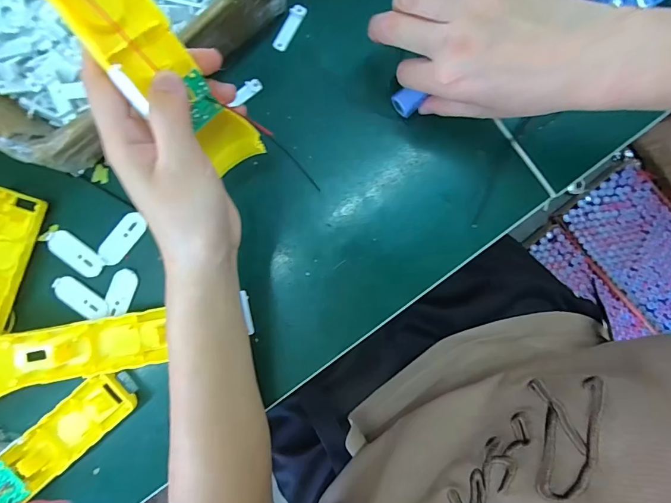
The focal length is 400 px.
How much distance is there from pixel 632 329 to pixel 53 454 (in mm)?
1144

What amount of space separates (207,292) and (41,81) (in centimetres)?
18.3

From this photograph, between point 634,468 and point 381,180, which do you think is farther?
point 381,180

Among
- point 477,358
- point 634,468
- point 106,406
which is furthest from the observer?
point 477,358

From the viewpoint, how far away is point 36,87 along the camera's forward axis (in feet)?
0.870

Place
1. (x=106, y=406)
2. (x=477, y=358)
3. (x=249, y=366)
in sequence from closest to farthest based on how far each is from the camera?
(x=249, y=366) < (x=106, y=406) < (x=477, y=358)

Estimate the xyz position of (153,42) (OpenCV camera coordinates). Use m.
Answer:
(-0.096, -0.110, 0.208)

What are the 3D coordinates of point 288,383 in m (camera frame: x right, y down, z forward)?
(-0.038, 0.107, 0.320)

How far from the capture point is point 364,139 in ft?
1.036

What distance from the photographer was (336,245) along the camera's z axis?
1.063 ft

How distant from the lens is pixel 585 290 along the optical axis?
96.1 centimetres

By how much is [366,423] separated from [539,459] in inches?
7.52

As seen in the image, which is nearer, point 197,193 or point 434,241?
point 197,193

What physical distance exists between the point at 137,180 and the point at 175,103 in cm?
4.6

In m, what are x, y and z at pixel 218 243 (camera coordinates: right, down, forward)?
(-0.069, -0.005, 0.233)

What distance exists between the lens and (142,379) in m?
0.336

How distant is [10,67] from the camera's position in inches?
10.39

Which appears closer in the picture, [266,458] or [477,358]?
[266,458]

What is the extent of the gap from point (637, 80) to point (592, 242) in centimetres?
90.0

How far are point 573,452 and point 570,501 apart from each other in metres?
0.031

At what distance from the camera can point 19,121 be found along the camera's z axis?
26.4 centimetres

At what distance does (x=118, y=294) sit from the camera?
1.079 ft

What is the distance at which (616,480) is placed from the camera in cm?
18.9
